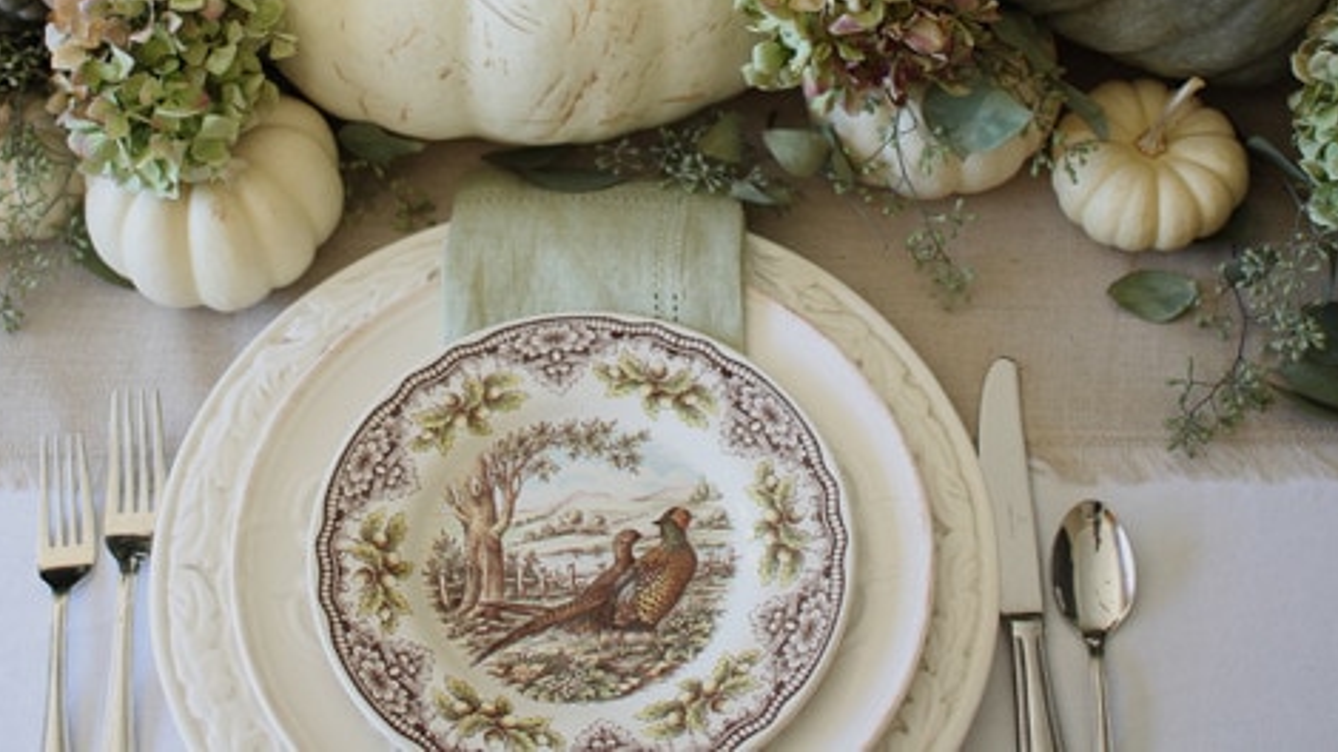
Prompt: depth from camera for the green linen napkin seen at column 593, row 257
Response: Looking through the camera, the green linen napkin seen at column 593, row 257 is about 1.32 m away.

